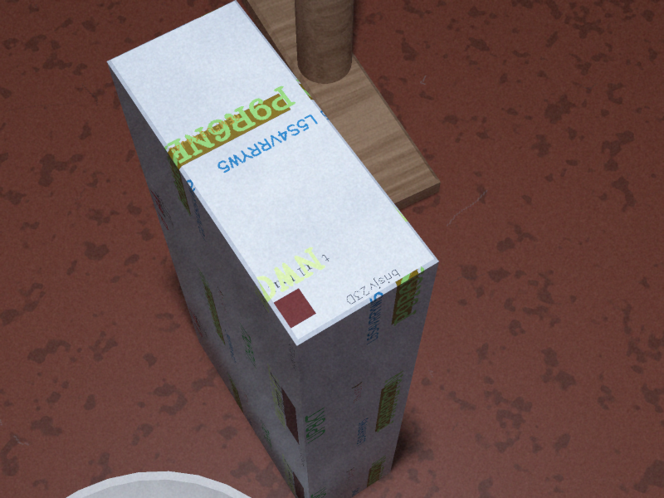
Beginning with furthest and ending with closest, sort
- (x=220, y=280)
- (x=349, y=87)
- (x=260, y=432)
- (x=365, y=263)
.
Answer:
(x=349, y=87) → (x=260, y=432) → (x=220, y=280) → (x=365, y=263)

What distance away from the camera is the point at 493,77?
44.6 cm

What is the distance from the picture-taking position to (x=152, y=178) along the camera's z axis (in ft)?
0.84

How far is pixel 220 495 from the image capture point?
0.33m

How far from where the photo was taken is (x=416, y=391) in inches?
14.73

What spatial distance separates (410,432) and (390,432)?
0.07 meters

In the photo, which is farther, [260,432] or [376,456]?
[260,432]

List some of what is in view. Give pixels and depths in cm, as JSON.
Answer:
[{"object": "box", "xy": [280, 249], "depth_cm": 19.9}]

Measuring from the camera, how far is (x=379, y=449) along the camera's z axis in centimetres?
31.4

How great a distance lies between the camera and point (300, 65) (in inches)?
16.79

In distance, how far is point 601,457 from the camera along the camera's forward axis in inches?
14.25

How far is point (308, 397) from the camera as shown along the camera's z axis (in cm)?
22.2

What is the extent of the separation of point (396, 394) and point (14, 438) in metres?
0.17

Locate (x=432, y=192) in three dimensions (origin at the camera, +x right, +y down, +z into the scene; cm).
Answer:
(4.4, -2.5, 41.3)

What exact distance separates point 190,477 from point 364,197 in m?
0.17

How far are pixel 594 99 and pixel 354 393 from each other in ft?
0.83

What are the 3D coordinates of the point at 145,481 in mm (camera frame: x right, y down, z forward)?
(-66, 83, 333)

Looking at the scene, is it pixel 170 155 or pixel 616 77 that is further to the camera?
pixel 616 77
